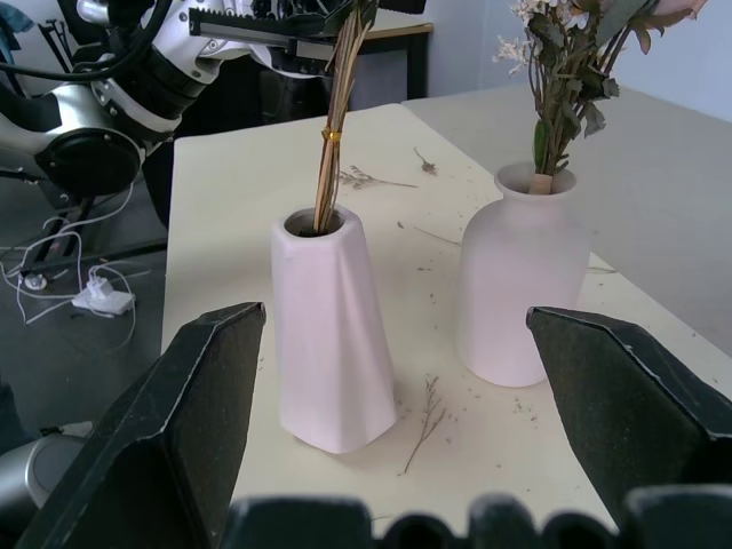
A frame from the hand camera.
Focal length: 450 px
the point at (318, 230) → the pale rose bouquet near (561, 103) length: 14 cm.
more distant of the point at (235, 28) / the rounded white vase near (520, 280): The rounded white vase near (520, 280).
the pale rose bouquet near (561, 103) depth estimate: 23 cm.
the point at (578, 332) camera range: 8 cm.
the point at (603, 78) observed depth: 20 cm.
